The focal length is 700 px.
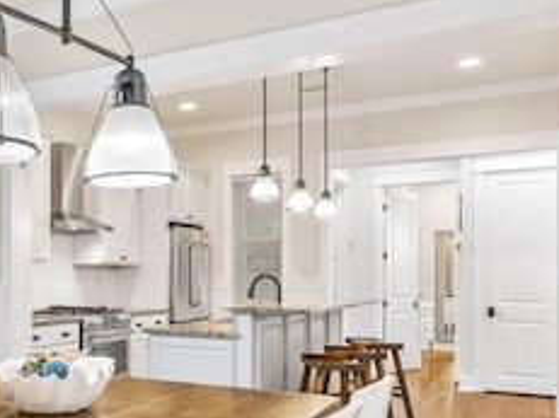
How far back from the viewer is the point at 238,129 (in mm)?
7216

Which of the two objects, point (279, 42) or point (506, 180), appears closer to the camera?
point (279, 42)

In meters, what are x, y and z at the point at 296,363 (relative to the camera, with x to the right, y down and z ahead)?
(0.09, 1.04, 4.78)

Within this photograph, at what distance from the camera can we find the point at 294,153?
6.97 m

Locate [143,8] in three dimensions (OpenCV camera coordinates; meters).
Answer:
(-0.76, -1.08, 3.91)

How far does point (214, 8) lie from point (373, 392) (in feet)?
8.50

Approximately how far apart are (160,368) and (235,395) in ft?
6.00

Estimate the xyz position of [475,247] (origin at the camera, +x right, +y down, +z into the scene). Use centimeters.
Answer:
(176, 42, 741)

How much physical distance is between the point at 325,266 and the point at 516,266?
5.81 feet

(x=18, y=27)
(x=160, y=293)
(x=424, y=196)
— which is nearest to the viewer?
(x=18, y=27)

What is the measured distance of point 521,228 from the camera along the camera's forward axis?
734cm

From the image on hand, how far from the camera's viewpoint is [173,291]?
6.46 m

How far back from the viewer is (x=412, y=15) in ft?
11.3

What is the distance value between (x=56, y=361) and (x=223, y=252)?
17.5ft

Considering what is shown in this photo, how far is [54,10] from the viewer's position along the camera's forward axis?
4135 millimetres

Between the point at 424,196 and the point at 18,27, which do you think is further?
the point at 424,196

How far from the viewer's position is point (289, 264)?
7010 mm

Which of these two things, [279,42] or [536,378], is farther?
[536,378]

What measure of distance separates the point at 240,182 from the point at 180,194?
85 cm

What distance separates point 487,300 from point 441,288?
4100mm

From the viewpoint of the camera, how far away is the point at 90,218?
5.64 m

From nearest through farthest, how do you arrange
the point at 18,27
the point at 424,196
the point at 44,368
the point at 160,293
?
the point at 44,368 → the point at 18,27 → the point at 160,293 → the point at 424,196

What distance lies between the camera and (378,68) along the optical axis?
18.8 ft
